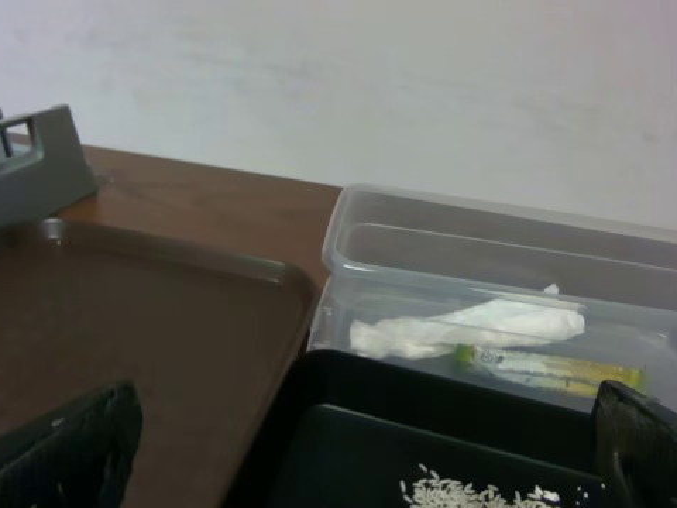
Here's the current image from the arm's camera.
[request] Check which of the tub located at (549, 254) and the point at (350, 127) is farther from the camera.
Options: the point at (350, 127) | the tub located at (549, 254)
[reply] the point at (350, 127)
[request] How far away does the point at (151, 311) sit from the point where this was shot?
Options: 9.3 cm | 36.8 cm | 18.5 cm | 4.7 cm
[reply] 36.8 cm
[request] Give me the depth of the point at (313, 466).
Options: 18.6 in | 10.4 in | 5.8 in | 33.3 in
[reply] 10.4 in
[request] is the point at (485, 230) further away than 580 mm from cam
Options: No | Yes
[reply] No
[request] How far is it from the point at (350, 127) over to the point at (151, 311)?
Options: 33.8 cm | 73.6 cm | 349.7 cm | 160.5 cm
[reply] 33.8 cm
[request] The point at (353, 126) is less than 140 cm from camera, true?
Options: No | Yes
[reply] Yes
